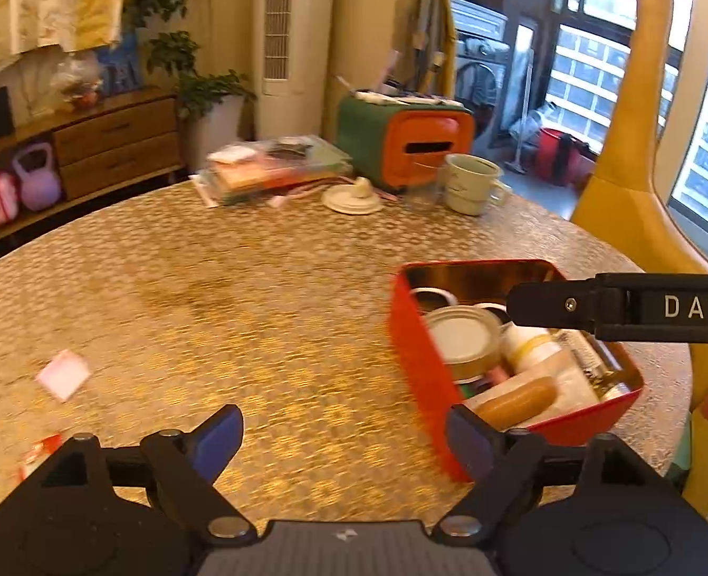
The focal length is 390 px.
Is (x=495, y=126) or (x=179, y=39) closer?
(x=179, y=39)

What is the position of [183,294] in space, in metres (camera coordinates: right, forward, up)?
(-0.181, 0.393, -0.005)

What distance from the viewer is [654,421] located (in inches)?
11.89

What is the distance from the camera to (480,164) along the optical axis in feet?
1.938

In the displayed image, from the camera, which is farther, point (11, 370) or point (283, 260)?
point (283, 260)

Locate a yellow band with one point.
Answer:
(527, 345)

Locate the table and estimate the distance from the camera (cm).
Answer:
[244, 302], 39.0 cm

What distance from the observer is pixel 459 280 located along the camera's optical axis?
37.8 centimetres

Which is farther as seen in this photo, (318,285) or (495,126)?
(495,126)

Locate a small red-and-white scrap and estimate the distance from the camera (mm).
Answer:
[36, 453], 211 mm

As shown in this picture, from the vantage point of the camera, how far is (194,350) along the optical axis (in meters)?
0.335

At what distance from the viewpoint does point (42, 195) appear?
1128 millimetres

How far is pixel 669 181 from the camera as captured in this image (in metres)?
0.915

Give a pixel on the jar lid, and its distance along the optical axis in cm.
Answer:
(460, 334), 31.8 cm

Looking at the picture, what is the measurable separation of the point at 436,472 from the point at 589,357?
0.157 meters

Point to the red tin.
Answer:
[423, 371]

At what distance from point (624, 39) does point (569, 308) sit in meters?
3.012

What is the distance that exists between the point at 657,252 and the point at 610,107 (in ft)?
7.059

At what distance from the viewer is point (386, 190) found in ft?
1.990

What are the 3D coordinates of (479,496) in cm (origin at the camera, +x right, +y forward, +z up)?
(2.4, 6.5, -3.9)

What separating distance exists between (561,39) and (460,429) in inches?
125.97

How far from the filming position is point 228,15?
1.379 meters
